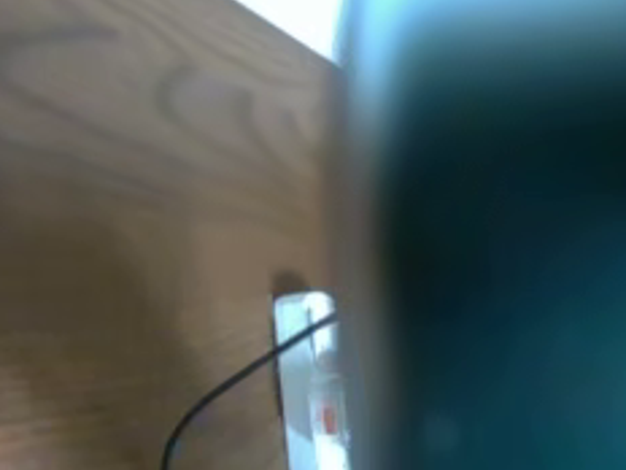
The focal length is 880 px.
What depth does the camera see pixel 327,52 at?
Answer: 78 cm
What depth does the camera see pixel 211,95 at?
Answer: 60 cm
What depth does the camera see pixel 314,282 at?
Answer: 70 cm
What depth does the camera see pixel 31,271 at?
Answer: 43 cm
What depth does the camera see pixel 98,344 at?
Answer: 46 cm
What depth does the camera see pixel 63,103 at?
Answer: 46 cm
